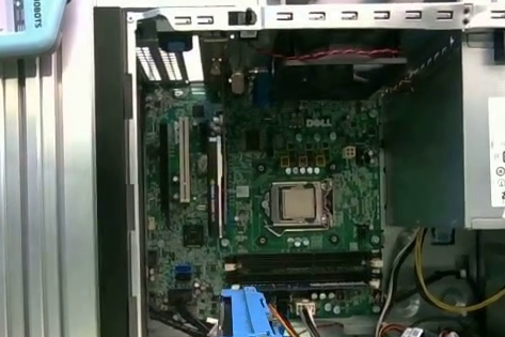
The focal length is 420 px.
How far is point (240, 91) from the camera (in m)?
0.414
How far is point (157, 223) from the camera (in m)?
0.436
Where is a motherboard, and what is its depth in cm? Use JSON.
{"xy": [262, 194], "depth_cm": 43.7}
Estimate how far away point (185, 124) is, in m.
0.423
